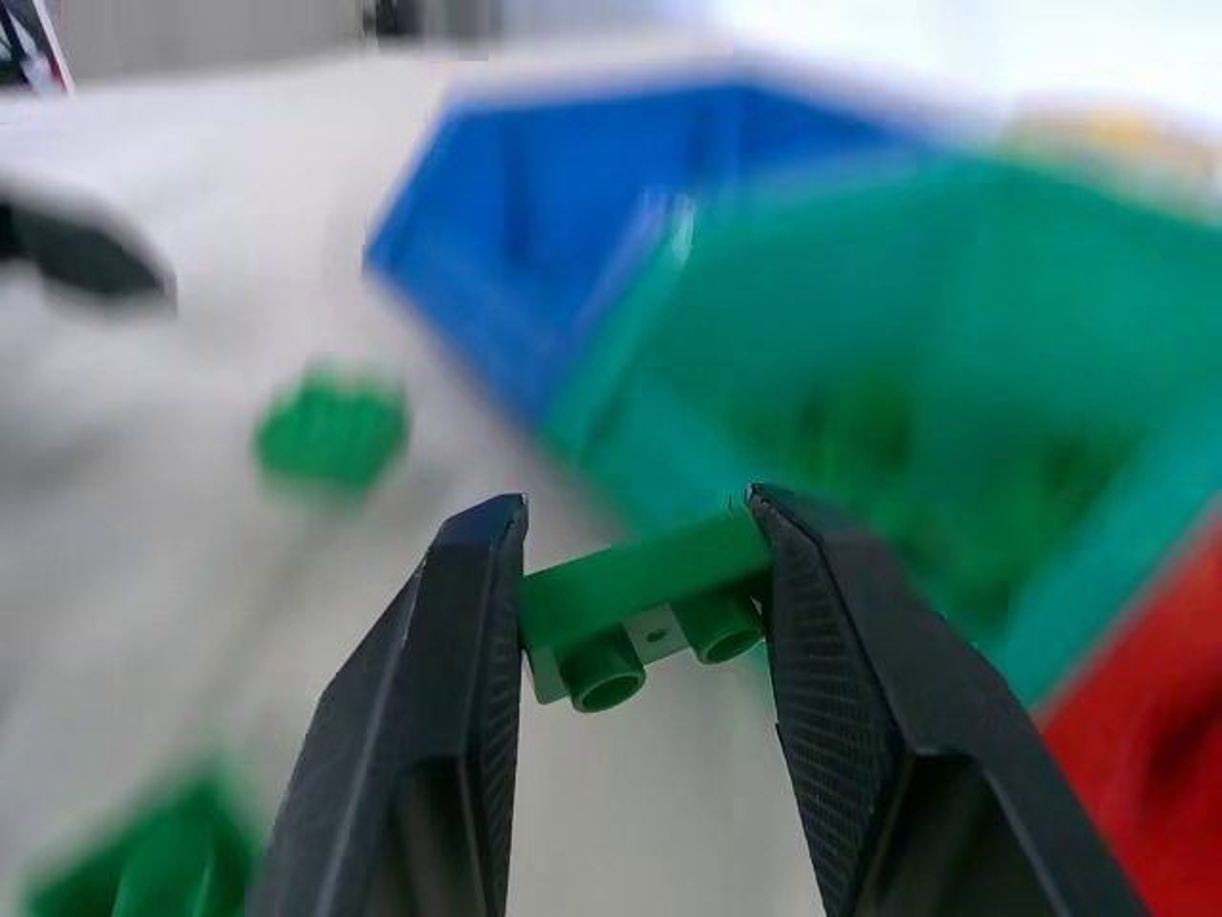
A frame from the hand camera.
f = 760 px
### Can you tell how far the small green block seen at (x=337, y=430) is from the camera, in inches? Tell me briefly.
The camera sees the small green block seen at (x=337, y=430) at a depth of 8.4 inches.

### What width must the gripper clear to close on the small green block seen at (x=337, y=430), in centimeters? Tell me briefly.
The small green block seen at (x=337, y=430) is approximately 3.9 centimeters in width.

